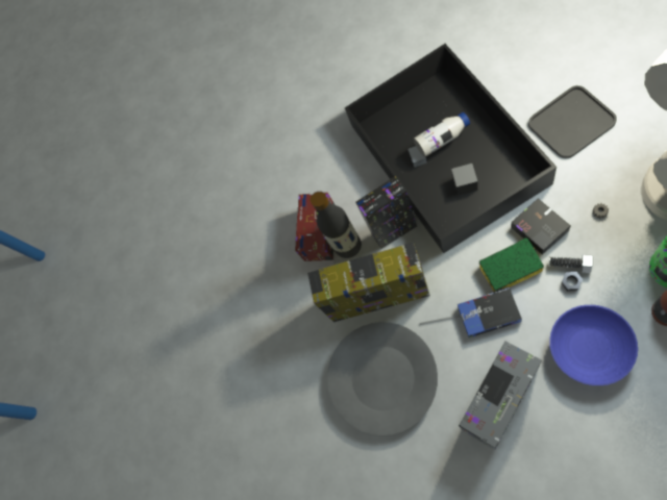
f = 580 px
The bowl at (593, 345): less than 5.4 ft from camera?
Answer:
Yes
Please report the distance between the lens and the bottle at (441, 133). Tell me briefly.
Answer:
Looks like 3.9 ft.
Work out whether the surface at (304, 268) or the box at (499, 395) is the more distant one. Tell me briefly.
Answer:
Looks like the surface at (304, 268).
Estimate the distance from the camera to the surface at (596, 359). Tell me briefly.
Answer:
Somewhere near 3.4 ft.
